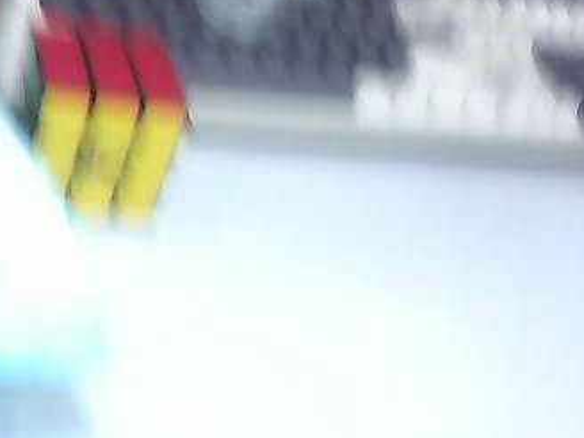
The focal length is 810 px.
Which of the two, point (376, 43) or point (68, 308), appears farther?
point (376, 43)

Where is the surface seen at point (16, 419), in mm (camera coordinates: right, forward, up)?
(-83, 236, -61)

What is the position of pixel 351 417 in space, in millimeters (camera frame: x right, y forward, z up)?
(21, 290, -71)

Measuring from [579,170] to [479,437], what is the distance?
25.8 cm

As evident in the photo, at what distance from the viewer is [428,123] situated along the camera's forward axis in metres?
0.45

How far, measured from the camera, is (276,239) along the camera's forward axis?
353 millimetres

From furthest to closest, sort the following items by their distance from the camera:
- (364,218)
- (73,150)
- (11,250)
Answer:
(364,218) > (73,150) > (11,250)

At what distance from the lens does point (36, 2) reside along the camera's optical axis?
0.36 meters

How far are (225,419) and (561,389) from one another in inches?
6.11

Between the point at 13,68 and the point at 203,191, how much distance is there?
0.319 feet

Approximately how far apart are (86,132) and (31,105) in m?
0.03

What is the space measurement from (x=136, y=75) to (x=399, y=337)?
148 mm

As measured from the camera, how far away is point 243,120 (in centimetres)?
40.0

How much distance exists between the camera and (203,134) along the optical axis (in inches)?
15.49

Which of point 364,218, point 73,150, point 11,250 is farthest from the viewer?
point 364,218

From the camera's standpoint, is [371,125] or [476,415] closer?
[476,415]

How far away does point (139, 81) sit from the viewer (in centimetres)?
30.2

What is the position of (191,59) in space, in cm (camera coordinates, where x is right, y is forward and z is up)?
(-4.7, 38.0, 7.5)

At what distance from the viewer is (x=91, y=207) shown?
12.51 inches

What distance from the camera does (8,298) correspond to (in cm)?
22.2

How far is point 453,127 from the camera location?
18.14 inches

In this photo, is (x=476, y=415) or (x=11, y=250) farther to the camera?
(x=476, y=415)

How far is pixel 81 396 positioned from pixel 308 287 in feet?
0.38
